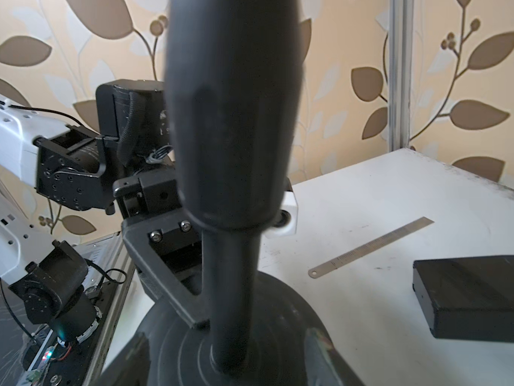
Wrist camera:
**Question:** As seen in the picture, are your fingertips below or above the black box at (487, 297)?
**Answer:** Below.

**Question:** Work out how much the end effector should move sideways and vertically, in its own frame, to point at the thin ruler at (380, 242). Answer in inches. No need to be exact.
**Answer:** Right 10 in / down 6 in.

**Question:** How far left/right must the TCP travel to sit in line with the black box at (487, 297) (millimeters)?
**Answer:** Right 261 mm.

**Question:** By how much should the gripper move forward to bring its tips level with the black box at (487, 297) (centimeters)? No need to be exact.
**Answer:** 12 cm.

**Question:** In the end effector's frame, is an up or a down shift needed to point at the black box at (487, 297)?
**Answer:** Down.

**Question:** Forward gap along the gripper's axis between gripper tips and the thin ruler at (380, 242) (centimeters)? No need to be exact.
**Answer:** 27 cm.

